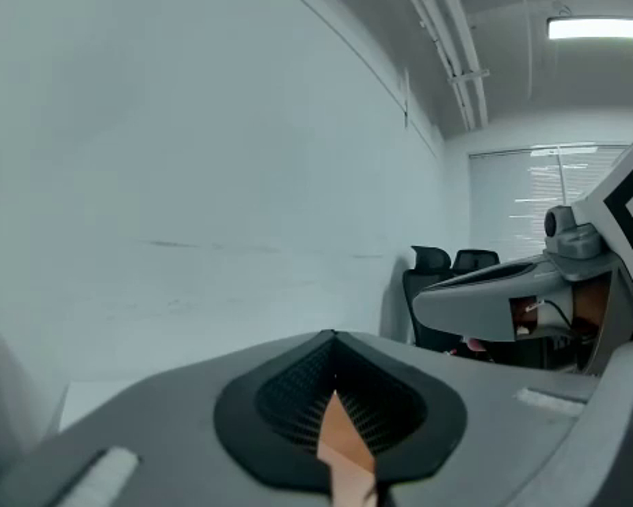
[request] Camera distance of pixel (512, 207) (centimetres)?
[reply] about 165.0 centimetres
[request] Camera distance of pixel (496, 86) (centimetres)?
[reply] about 153.8 centimetres
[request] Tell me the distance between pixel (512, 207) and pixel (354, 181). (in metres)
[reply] about 2.126 metres
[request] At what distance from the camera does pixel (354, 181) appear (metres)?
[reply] about 0.850 metres
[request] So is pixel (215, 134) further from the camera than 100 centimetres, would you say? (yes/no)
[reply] no
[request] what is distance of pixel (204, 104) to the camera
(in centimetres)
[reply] about 41.2 centimetres
